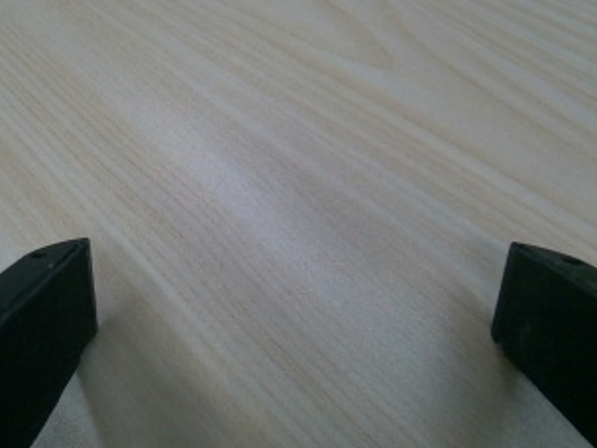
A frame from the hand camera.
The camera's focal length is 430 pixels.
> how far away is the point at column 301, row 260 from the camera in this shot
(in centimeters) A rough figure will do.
11cm or so.
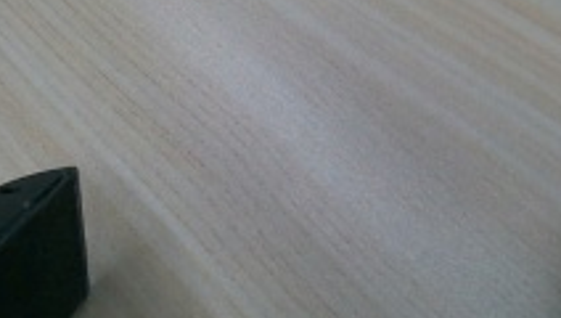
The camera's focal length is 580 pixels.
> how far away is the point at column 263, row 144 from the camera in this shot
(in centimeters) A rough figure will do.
11cm or so.
